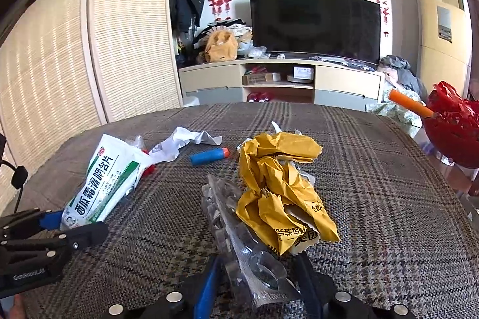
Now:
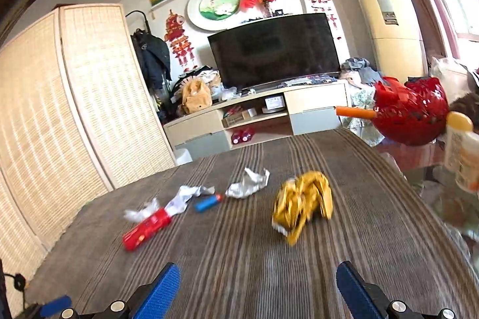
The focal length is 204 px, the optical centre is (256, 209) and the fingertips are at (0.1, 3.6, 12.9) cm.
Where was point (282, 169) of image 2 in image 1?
[316, 138]
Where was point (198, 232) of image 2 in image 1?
[186, 193]
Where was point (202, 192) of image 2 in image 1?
[204, 140]
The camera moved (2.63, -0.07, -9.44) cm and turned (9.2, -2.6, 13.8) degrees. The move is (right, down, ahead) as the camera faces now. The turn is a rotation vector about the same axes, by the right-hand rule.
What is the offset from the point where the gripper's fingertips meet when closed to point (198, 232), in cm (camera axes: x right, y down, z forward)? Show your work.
In image 1: (186, 193)
Lens distortion: small
Without the rotation = (186, 193) rotated by (-9.2, 2.6, -13.8) degrees = (198, 241)
Shift in y = 241 - 232 = 9 px, too small to triangulate
Estimated depth ≈ 27.7 cm
Right of the camera ≈ -8.1 cm
Down from the camera ≈ 3.1 cm
From the fingertips = (right, down, depth) - fingertips = (-8.1, 3.1, 27.7) - (0.1, 3.6, 12.9) = (-8.2, -0.5, 14.8) cm
Would the fingertips close on that exact spot? no
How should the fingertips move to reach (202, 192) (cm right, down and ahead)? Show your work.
In image 1: (204, 140)
Lens distortion: small
Without the rotation = (204, 140) rotated by (-9.2, 2.6, -13.8) degrees = (205, 188)
Shift in y = 188 - 192 = -4 px, too small to triangulate
Estimated depth ≈ 35.5 cm
Right of the camera ≈ -9.6 cm
Down from the camera ≈ -3.1 cm
From the fingertips = (right, down, depth) - fingertips = (-9.6, -3.1, 35.5) - (0.1, 3.6, 12.9) = (-9.7, -6.7, 22.6) cm
Would the fingertips close on that exact spot? no
